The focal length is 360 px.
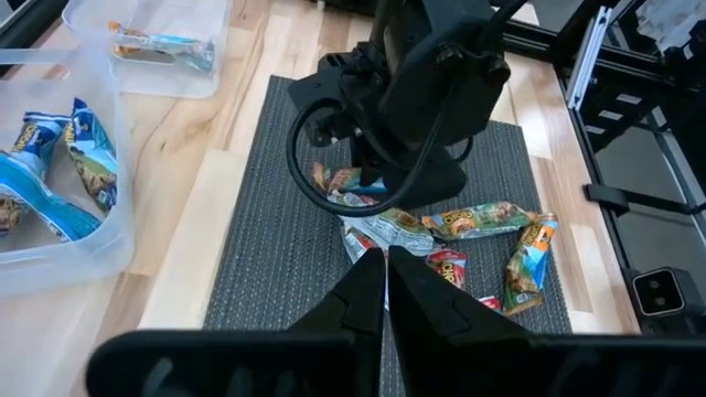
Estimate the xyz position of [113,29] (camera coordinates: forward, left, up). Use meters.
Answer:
(0.437, 0.300, 0.214)

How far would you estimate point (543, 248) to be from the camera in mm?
382

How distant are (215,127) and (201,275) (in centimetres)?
17.2

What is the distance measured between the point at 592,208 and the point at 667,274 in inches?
4.53

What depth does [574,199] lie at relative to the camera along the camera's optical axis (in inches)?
18.29

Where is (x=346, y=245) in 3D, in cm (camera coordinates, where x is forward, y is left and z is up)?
(35.0, 0.9, -4.2)

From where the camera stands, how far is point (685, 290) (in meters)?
0.360

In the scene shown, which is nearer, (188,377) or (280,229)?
(188,377)

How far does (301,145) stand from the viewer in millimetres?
412

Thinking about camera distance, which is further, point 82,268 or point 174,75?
point 174,75

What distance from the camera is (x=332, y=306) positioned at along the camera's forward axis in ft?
0.223

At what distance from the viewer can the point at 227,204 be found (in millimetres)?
356

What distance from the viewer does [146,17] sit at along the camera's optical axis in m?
0.464

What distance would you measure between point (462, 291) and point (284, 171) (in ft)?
1.096

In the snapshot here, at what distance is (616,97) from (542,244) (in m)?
0.467

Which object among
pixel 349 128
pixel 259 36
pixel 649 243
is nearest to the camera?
pixel 349 128

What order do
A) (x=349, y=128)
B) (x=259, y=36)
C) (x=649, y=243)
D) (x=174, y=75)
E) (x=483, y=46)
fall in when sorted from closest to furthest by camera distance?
(x=483, y=46)
(x=349, y=128)
(x=174, y=75)
(x=259, y=36)
(x=649, y=243)

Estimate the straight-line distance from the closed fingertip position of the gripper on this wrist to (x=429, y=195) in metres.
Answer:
0.170

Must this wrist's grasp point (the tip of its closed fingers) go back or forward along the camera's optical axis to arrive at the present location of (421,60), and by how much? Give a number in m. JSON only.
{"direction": "forward", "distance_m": 0.074}

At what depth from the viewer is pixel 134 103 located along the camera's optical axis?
0.393 metres

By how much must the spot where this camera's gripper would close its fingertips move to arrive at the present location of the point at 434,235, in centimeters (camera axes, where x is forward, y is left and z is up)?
(26.9, -7.3, -1.6)

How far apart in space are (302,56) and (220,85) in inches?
4.83

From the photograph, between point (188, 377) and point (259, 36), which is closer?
point (188, 377)

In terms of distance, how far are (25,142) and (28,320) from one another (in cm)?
15.2

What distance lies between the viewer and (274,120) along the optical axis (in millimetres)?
422

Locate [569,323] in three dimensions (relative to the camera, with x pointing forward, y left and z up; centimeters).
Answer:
(37.0, -22.4, -12.7)

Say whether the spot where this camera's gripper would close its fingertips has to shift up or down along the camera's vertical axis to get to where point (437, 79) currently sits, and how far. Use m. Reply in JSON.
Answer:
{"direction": "up", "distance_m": 0.085}
